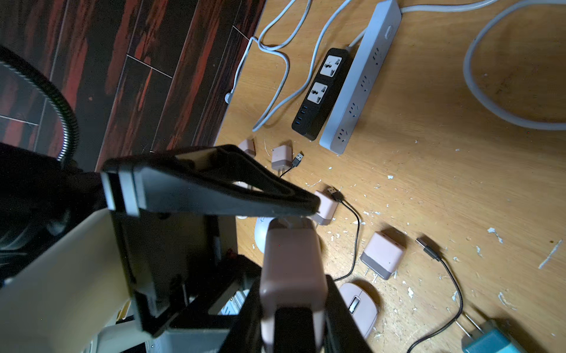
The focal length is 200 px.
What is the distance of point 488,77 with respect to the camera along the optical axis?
9.41 inches

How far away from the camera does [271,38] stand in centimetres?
55.9

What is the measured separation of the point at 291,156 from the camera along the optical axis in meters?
0.42

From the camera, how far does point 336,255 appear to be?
32.8cm

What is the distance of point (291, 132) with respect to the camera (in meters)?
0.44

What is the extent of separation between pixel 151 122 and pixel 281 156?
1.543 ft

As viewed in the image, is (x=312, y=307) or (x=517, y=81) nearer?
(x=312, y=307)

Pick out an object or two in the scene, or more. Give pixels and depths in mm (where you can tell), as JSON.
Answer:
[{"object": "black strip", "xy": [322, 95], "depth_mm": 365}, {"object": "charger", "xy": [290, 269], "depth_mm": 81}, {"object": "grey strip", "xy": [360, 79], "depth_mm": 310}, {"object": "thin cables", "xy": [357, 233]}, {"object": "thick cord", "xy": [468, 73]}]

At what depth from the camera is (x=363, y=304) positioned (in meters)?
0.27

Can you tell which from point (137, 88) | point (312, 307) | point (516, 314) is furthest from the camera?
point (137, 88)

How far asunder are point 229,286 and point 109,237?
0.07 m

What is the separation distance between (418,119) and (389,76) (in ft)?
0.29

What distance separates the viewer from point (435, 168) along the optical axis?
0.848 feet

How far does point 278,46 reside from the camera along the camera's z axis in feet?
1.71

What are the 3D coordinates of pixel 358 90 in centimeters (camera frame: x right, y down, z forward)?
(11.6, -12.6, 31.6)

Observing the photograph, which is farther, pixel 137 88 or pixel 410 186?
pixel 137 88

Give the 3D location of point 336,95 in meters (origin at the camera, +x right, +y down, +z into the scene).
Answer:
(0.094, -0.138, 0.369)

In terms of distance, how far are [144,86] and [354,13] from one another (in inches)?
22.69
